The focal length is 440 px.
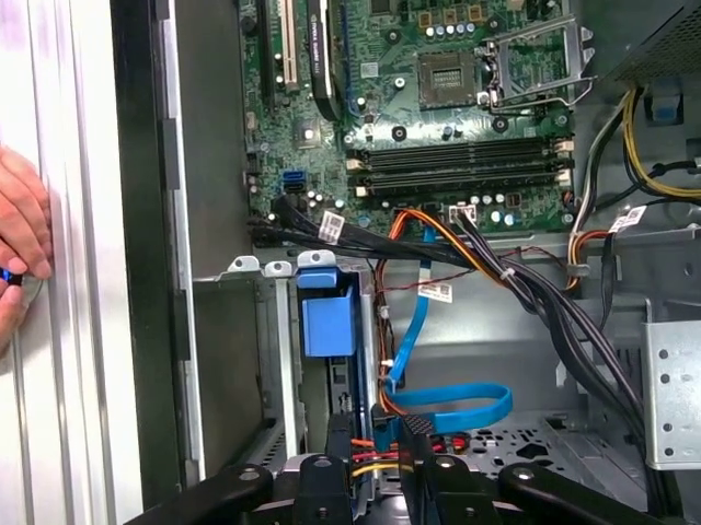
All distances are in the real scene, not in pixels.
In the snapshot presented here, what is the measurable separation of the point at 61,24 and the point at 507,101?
390mm

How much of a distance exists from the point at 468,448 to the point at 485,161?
0.206m

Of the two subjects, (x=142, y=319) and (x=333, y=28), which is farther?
(x=333, y=28)

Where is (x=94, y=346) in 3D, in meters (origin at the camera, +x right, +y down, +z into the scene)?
(-0.224, 0.070, 0.382)

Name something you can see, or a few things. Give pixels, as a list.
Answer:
- blue cable (461, 418)

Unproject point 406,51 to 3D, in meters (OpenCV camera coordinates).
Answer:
(0.045, -0.165, 0.330)

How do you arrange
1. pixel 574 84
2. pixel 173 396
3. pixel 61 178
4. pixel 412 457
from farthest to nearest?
pixel 61 178, pixel 574 84, pixel 173 396, pixel 412 457

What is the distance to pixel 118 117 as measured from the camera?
7.44 inches

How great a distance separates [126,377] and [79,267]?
10.7 cm

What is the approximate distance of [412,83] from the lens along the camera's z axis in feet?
1.083

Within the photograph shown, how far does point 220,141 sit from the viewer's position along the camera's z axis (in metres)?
0.284

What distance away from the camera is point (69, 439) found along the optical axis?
0.386 metres

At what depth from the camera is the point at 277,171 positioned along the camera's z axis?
342 millimetres

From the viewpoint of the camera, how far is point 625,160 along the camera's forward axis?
0.966 ft

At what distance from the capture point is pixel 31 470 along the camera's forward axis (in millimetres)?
390

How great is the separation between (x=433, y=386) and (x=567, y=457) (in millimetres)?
107

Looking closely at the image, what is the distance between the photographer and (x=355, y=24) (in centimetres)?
33.5

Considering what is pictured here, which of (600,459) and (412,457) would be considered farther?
(600,459)
